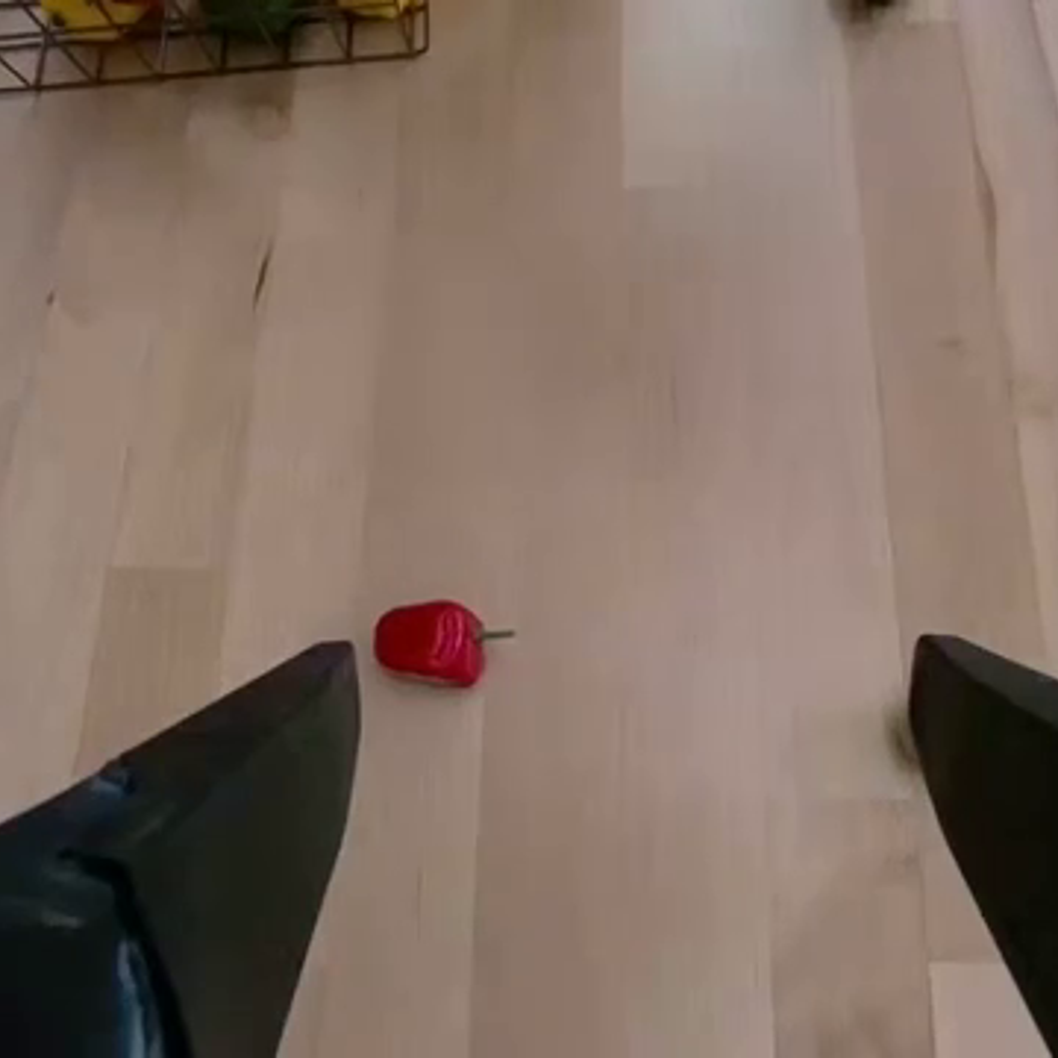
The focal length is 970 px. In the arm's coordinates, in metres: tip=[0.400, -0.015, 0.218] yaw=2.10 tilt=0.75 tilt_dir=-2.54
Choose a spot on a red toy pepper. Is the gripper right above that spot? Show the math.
Red toy pepper: at (427, 642)
Spot straight below the gripper: (614, 849)
Error right in the image ≈ -0.059 m
Error up in the image ≈ 0.062 m
Image right, in the arm's axes = (cos(yaw), sin(yaw)) = (cos(2.10), sin(2.10)) = (-0.505, 0.863)
Image up, in the arm's axes = (-sin(yaw), cos(yaw)) = (-0.863, -0.505)
Move = error right × image right + error up × image up = -0.059 × (-0.505, 0.863) + 0.062 × (-0.863, -0.505) = (-0.024, -0.082) m
New position = tip + move = (0.400, -0.015) + (-0.024, -0.082) = (0.376, -0.097) m
Distance to move = √((-0.024)² + (-0.082)²) = 0.085 m
Lined up (within 0.02 m)? 0.085 ≥ 0.02, so no
